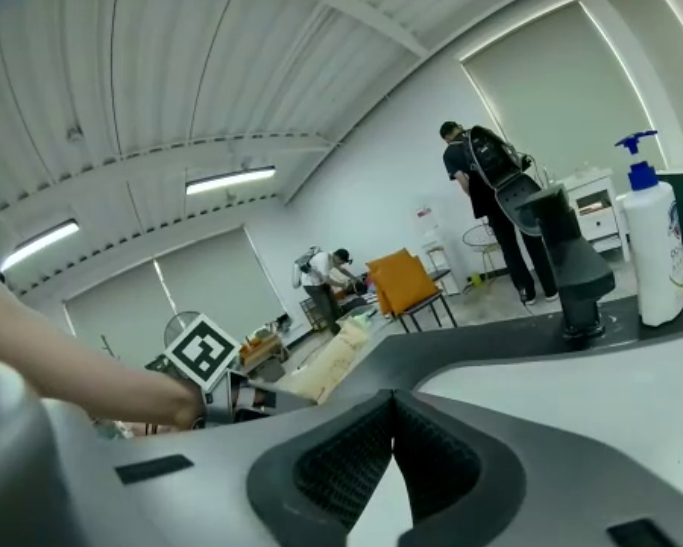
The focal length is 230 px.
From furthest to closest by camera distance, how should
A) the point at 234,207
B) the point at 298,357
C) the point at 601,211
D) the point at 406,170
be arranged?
the point at 234,207 > the point at 298,357 > the point at 406,170 > the point at 601,211

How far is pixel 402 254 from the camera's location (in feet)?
6.356

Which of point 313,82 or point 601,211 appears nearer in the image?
point 601,211

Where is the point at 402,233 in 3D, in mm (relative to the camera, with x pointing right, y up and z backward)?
(865, 583, -3157)

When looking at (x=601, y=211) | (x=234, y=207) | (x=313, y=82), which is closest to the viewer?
(x=601, y=211)

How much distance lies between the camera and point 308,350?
11.862 feet

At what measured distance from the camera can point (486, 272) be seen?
244.6cm

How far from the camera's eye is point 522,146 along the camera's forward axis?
68.80 inches

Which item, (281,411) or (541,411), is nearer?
(541,411)

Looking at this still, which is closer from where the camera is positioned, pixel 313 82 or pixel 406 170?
pixel 313 82

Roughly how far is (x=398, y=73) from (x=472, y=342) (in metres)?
3.181

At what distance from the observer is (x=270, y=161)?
11.467 feet

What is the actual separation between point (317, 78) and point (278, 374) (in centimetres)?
372.3

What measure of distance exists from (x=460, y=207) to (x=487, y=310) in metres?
1.323

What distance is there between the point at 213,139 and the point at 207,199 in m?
1.479

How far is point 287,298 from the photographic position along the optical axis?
180.35 inches

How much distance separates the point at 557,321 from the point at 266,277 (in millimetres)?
4627

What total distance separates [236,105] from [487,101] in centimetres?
268.6

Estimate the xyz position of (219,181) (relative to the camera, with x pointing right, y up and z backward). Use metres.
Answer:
(-1.512, 1.096, -2.638)

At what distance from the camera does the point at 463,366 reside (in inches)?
11.60

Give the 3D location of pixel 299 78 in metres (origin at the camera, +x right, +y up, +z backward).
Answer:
(-0.533, 2.039, -2.047)

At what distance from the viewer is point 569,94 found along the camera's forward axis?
3.960ft

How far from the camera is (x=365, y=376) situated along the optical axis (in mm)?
425
